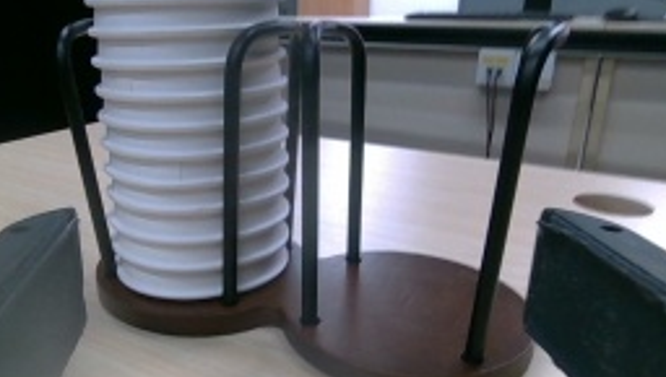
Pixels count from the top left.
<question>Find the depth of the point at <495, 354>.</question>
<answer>about 22 cm</answer>
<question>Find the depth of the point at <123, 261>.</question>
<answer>about 25 cm</answer>
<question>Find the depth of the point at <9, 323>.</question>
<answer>about 6 cm</answer>
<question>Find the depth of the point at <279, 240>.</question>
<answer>about 26 cm</answer>
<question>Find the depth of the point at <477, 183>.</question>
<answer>about 48 cm</answer>
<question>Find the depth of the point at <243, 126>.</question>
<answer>about 23 cm</answer>
